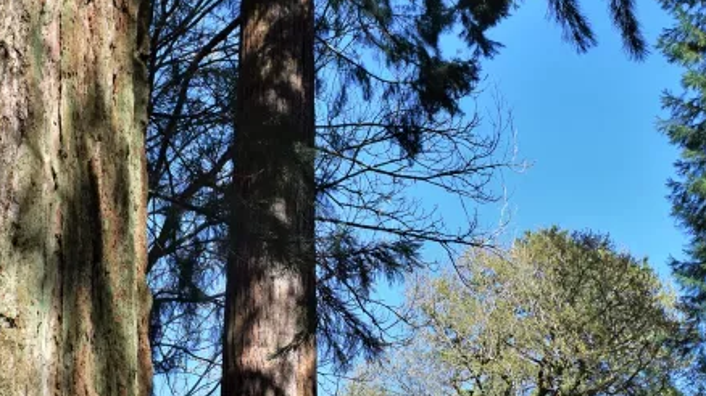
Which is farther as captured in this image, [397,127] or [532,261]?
[532,261]

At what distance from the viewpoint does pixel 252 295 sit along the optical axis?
414 cm

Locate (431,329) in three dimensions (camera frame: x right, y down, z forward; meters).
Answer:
(0.85, 1.46, 11.14)

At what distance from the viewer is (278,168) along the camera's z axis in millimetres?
4103

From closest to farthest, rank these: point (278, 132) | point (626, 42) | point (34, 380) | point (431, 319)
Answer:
point (34, 380) < point (278, 132) < point (626, 42) < point (431, 319)

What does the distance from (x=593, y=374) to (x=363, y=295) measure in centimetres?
683

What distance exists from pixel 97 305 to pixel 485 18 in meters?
5.09

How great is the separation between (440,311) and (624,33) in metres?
6.10

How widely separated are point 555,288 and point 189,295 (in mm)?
6789

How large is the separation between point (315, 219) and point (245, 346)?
2.35 feet

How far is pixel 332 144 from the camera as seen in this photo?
16.4 ft

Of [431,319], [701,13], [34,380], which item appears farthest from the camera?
[701,13]

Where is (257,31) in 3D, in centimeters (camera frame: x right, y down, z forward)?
(-45, -78, 465)

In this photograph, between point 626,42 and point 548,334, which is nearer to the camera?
point 626,42

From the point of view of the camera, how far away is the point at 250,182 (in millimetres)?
4120

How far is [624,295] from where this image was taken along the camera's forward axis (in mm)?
11878

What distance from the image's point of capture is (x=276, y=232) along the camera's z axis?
3942 millimetres

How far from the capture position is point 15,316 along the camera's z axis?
1.15 metres

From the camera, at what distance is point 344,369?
559 cm

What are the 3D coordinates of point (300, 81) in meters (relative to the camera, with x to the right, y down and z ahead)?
(-0.24, -0.53, 4.54)

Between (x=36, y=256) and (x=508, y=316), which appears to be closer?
(x=36, y=256)

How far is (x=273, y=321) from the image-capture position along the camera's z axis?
4.08 meters

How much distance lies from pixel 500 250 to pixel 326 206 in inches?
34.4
